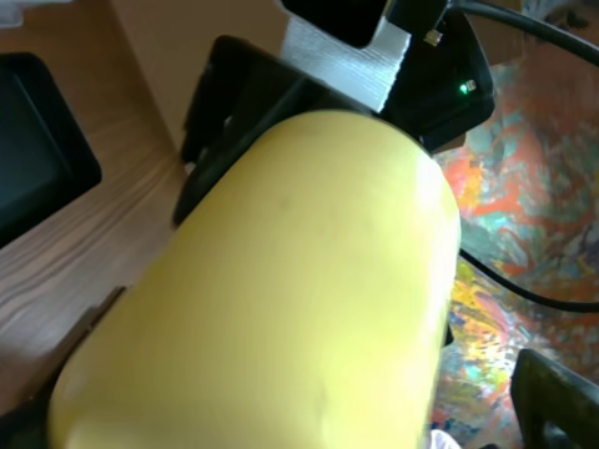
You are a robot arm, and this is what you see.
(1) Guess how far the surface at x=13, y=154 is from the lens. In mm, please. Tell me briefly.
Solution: From where the picture was taken, the surface at x=13, y=154 is about 520 mm away.
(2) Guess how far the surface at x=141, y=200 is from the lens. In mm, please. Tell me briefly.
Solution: From where the picture was taken, the surface at x=141, y=200 is about 765 mm away.
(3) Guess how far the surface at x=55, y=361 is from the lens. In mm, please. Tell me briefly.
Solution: From where the picture was taken, the surface at x=55, y=361 is about 511 mm away.
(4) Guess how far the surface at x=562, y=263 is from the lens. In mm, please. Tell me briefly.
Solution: From where the picture was taken, the surface at x=562, y=263 is about 2535 mm away.
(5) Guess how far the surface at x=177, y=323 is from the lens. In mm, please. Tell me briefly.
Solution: From where the picture was taken, the surface at x=177, y=323 is about 62 mm away.
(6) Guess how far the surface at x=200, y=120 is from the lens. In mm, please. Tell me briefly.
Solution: From where the picture was taken, the surface at x=200, y=120 is about 190 mm away.
